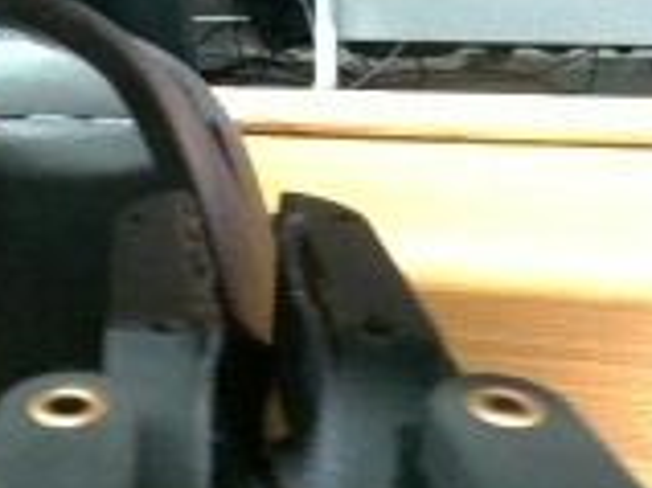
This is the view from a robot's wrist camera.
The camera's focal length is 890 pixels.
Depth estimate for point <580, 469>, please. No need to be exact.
68 millimeters
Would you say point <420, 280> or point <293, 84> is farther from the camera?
Point <293, 84>
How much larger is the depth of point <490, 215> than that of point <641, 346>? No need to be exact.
36 millimeters
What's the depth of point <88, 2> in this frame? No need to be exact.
2019 millimeters
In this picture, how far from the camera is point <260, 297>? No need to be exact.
104 millimeters
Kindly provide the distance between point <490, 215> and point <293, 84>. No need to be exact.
1922 millimeters
